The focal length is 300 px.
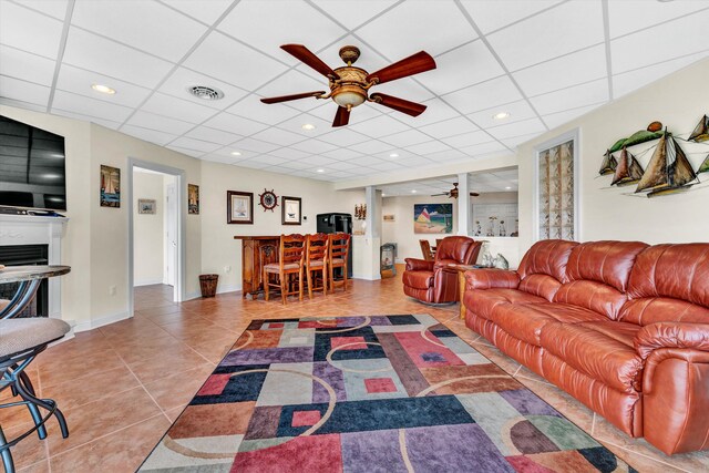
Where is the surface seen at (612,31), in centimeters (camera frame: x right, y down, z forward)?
(164, -131, 191)

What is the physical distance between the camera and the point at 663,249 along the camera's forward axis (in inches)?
81.7

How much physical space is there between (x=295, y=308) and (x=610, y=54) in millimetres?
4166

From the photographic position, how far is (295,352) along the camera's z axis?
268 cm

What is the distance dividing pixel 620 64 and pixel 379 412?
306 centimetres

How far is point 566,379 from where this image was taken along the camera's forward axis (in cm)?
187

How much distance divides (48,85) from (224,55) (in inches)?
68.6

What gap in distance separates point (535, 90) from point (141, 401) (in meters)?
3.93

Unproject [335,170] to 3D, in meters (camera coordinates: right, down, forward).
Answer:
(-0.39, -1.35, 6.09)

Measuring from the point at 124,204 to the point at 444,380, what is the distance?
4325 millimetres

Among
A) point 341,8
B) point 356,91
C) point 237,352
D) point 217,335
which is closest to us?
point 341,8

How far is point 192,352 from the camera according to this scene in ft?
8.92

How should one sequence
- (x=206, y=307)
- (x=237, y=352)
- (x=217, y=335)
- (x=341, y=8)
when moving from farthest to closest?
(x=206, y=307) > (x=217, y=335) > (x=237, y=352) > (x=341, y=8)

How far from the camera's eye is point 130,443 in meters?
1.54

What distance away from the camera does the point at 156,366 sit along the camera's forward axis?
2.45 meters

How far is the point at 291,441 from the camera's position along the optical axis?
5.02ft

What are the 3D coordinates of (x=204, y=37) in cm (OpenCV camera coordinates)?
(-98, -131, 196)

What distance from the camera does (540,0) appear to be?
1.66m

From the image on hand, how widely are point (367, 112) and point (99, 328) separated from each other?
154 inches

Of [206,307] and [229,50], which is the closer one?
[229,50]

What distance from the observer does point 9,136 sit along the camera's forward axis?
8.98ft

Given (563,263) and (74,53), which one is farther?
(563,263)

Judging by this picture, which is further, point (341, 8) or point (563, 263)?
point (563, 263)
